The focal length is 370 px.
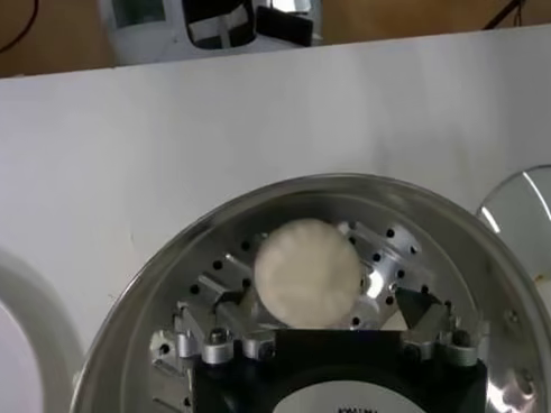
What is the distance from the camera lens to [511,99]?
1.553 ft

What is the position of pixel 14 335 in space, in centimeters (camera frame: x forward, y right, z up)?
(37.7, -25.1, -12.4)

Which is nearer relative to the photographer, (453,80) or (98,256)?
(98,256)

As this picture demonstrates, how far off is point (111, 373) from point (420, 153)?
0.400m

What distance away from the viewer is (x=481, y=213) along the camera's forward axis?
460 millimetres

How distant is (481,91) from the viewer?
469mm

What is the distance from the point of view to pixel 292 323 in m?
0.250

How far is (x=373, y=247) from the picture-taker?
0.286 metres

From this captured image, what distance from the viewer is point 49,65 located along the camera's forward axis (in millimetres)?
1102

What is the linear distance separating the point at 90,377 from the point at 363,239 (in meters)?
0.197

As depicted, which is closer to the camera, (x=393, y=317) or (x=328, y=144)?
(x=393, y=317)

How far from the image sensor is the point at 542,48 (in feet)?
1.586

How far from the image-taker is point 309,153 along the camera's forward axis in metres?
0.438

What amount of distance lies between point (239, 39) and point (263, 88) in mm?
571

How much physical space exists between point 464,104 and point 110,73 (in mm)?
432

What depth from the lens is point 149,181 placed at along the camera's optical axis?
1.365 ft

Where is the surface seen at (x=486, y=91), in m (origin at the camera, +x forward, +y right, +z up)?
(0.470, 0.285, 0.155)

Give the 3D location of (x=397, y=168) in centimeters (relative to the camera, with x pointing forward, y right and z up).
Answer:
(45.0, 15.4, 4.7)

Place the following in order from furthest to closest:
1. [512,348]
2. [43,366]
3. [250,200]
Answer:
[43,366], [512,348], [250,200]

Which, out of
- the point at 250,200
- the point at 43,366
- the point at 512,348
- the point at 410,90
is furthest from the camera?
the point at 410,90

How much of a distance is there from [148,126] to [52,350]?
0.831 ft

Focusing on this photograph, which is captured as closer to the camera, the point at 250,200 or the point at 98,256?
the point at 250,200

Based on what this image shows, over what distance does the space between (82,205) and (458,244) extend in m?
0.370
